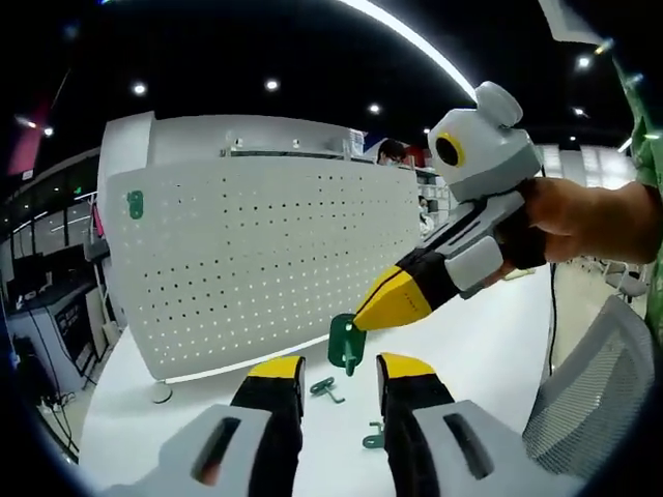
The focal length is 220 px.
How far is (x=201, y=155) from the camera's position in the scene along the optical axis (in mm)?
2147

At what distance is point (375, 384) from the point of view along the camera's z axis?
29.4 centimetres

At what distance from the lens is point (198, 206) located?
0.288 m

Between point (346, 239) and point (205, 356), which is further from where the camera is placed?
point (346, 239)

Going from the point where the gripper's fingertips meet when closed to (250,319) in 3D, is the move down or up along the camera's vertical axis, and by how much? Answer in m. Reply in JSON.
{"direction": "down", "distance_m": 0.066}

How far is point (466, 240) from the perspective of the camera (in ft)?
0.340

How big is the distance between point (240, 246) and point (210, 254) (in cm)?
5.3

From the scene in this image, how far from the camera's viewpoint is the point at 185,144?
1.995 meters

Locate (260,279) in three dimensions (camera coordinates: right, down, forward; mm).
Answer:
(-132, 44, 361)

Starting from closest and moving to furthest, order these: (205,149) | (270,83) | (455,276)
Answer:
(455,276), (270,83), (205,149)

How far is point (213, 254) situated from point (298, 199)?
178mm

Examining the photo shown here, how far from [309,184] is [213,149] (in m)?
2.653

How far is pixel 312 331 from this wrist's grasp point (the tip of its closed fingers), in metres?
0.329

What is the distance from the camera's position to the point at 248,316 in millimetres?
351

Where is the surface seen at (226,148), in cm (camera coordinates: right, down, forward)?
(-109.5, -103.8, 179.0)

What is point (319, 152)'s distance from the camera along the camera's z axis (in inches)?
97.38

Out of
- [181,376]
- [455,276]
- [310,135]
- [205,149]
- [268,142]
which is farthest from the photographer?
[310,135]

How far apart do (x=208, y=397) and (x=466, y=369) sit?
16.84 inches

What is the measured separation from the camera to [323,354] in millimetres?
390

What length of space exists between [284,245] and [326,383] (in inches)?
9.52

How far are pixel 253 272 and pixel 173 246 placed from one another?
0.145 metres

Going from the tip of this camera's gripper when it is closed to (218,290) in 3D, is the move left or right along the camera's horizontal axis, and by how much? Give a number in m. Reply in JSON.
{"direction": "left", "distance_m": 0.193}

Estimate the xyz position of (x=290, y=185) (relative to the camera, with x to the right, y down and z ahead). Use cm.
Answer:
(-8.3, -12.1, 37.3)

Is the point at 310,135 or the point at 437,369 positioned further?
the point at 310,135

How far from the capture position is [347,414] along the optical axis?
0.238 metres

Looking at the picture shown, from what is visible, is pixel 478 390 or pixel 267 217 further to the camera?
pixel 267 217

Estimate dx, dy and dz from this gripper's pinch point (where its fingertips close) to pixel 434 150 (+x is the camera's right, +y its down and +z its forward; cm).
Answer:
(7.6, -12.8, 1.7)
